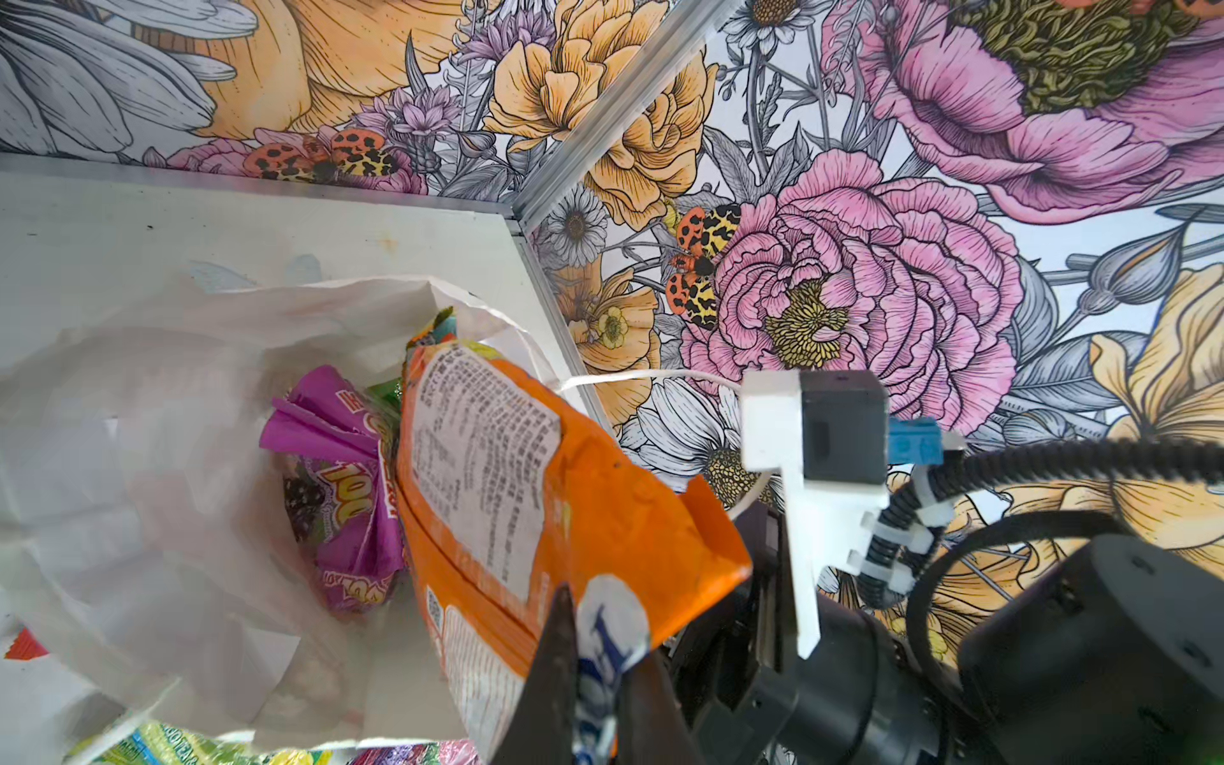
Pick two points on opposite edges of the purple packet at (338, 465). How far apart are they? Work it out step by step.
Physical size ~ 12.9 cm
Edge pixels: (304, 376), (387, 590)
Apparent size = sqrt((387 - 304)**2 + (590 - 376)**2) = 230 px
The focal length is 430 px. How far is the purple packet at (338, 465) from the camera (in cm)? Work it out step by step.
Distance = focal length * physical size / apparent size = 430 * 12.9 / 230 = 24.1 cm
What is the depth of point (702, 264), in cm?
58.6
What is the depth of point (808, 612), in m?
0.15
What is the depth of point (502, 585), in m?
0.10
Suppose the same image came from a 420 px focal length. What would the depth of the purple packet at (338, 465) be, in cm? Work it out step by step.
Distance = focal length * physical size / apparent size = 420 * 12.9 / 230 = 23.6 cm
